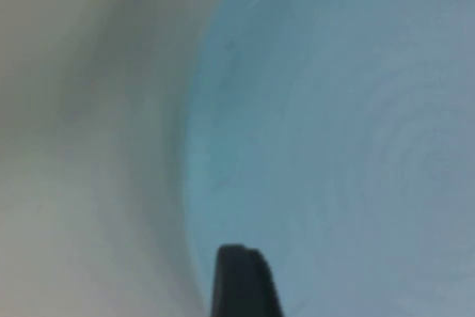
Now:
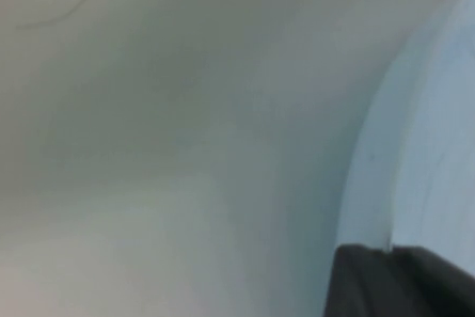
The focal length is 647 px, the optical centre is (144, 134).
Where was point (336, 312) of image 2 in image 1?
on the gripper
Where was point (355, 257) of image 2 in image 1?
on the gripper
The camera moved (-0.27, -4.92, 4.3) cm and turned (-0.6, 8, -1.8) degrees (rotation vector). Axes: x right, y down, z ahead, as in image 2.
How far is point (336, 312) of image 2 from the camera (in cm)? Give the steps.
Match in image 1: it moves with the camera, so can't triangulate
Depth ≈ 11.4 cm
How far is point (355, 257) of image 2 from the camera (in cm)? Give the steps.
Match in image 1: it moves with the camera, so can't triangulate
Depth ≈ 10.7 cm
